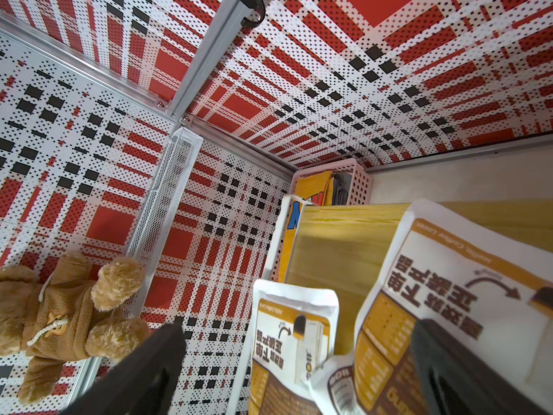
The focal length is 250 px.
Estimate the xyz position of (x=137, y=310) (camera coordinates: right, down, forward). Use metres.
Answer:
(-0.279, 0.192, 0.529)

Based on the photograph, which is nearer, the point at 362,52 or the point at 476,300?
the point at 476,300

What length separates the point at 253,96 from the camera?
512 mm

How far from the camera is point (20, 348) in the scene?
0.46m

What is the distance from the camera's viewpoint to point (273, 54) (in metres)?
0.39

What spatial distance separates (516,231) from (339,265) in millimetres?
106

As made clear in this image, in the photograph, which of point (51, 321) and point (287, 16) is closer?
point (287, 16)

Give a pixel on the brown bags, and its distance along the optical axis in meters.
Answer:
[295, 347], 0.155 meters

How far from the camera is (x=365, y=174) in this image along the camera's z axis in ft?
1.97

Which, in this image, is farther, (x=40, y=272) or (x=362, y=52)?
(x=40, y=272)

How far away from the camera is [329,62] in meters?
0.38

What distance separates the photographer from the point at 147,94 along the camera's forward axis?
0.61 metres

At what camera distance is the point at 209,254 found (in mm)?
712

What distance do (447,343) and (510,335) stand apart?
0.087 ft

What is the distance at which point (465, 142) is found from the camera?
47.9 cm

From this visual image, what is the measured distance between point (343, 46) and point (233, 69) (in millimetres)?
202

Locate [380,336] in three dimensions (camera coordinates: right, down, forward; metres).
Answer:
(0.049, 0.056, 0.115)

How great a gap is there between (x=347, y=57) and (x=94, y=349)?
23.85 inches
